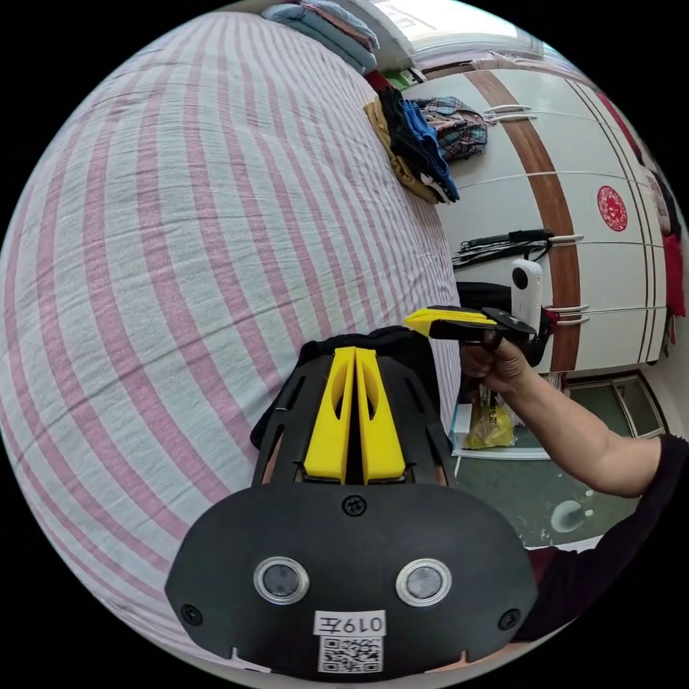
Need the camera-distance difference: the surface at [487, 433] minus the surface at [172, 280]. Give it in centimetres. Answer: 141.4 cm
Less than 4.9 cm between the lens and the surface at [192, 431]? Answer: no
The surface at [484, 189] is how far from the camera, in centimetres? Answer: 91.6 cm
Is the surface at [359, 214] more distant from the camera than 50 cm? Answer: no
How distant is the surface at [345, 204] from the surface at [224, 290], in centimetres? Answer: 20.3 cm
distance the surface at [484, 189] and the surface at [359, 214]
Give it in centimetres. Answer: 143.8 cm
